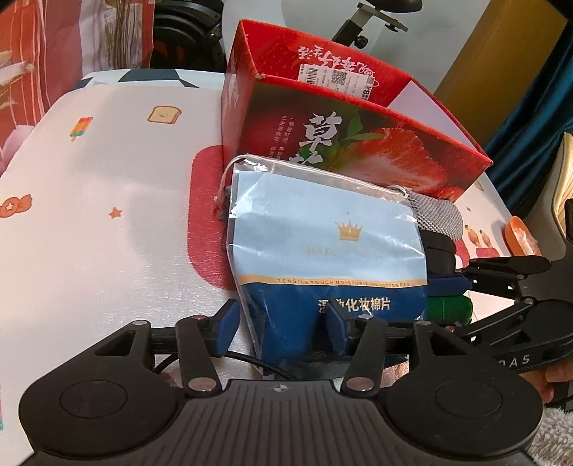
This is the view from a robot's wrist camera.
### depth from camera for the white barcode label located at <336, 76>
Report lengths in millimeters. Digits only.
360

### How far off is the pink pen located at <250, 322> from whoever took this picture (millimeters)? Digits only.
Not in the image

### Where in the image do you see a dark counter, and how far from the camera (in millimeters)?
Can't see any dark counter

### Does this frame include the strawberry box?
Yes

